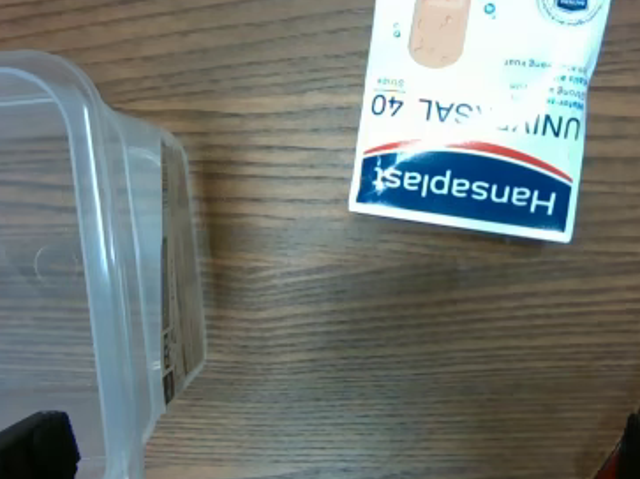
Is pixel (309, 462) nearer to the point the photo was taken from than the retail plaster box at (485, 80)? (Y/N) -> N.
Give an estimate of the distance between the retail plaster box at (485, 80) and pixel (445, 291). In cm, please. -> I'd say 9 centimeters.
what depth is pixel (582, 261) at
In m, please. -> Looks like 0.23 meters.
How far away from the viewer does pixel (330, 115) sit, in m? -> 0.24 meters or so.
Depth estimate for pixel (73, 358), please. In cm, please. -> Maybe 27 centimeters.
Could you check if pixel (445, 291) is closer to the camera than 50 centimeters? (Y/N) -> Y.
